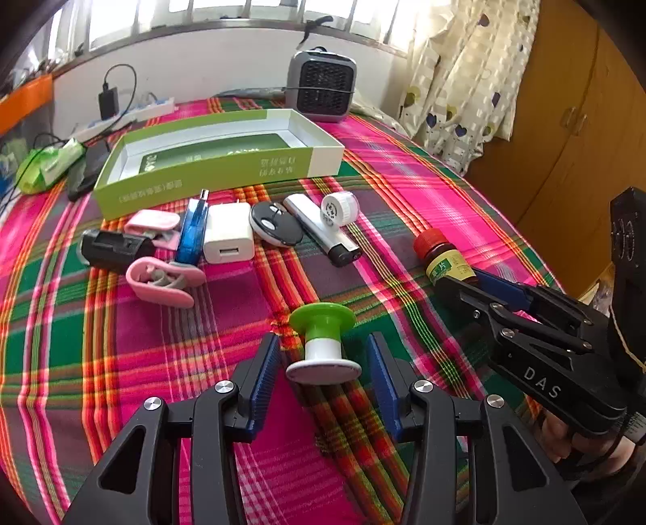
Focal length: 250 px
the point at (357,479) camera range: 88 mm
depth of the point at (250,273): 154 mm
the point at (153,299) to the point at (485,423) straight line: 168 mm
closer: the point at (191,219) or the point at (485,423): The point at (485,423)
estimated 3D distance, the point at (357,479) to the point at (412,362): 75 mm
